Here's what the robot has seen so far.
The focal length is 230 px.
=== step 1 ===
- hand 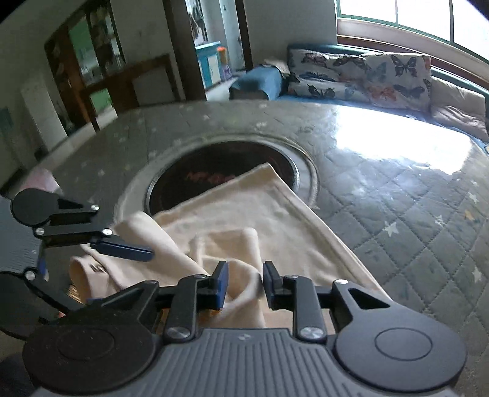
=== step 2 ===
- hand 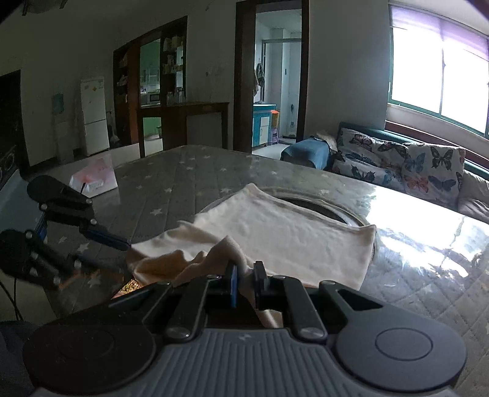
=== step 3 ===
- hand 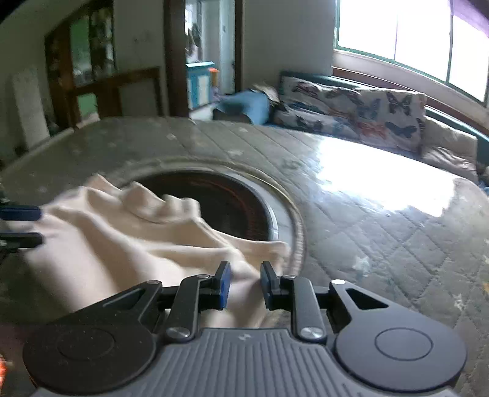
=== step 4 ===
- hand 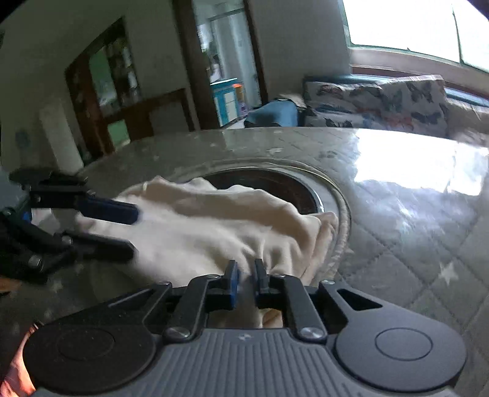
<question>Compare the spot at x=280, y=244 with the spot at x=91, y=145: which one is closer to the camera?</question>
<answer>The spot at x=280, y=244.</answer>
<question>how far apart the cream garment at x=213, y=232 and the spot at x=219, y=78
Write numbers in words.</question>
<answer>Four thousand sixty-five millimetres.</answer>
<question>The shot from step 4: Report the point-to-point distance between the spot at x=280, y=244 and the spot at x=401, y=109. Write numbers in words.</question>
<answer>One thousand six hundred sixty-nine millimetres.</answer>
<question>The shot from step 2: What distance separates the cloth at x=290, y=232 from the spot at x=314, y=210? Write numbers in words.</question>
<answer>One hundred three millimetres.</answer>
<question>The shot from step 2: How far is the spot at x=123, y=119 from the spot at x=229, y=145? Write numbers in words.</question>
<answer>Two thousand seven hundred thirty-five millimetres.</answer>
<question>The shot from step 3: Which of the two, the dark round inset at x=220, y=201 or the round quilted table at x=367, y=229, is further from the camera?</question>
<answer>The dark round inset.</answer>
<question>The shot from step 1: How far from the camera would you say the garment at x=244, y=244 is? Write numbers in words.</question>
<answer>Two hundred thirty-six millimetres.</answer>
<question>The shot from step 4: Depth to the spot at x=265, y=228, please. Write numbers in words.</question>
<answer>One hundred ninety-four millimetres.</answer>
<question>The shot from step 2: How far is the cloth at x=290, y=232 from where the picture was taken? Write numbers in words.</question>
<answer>Three hundred sixty-nine millimetres.</answer>
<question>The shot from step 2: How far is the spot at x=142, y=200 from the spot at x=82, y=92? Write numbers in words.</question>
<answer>Four thousand eighty-five millimetres.</answer>
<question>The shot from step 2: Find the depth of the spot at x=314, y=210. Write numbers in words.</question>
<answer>Four hundred forty-two millimetres.</answer>
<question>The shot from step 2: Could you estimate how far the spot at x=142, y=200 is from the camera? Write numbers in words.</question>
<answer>Four hundred fifty-five millimetres.</answer>
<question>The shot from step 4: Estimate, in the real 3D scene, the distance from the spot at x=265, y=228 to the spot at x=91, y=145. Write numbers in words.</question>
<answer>Four thousand eight hundred forty-seven millimetres.</answer>
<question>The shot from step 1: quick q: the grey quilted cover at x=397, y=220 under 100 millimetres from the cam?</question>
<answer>No.</answer>
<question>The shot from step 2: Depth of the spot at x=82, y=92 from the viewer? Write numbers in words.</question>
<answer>Two thousand eight hundred sixteen millimetres.</answer>
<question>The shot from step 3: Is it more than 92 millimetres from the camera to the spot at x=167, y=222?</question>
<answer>Yes.</answer>
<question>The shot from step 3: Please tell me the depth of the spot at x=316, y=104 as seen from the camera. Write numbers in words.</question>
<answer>One thousand four hundred thirty millimetres.</answer>
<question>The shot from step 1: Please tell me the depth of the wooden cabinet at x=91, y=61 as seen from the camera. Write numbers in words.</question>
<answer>Three thousand one hundred fifty-eight millimetres.</answer>
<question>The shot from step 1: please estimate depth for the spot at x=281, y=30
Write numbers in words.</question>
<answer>One thousand four hundred sixty-eight millimetres.</answer>
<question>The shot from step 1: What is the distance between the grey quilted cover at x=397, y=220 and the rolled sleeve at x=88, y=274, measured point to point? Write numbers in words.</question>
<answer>Three hundred forty-six millimetres.</answer>
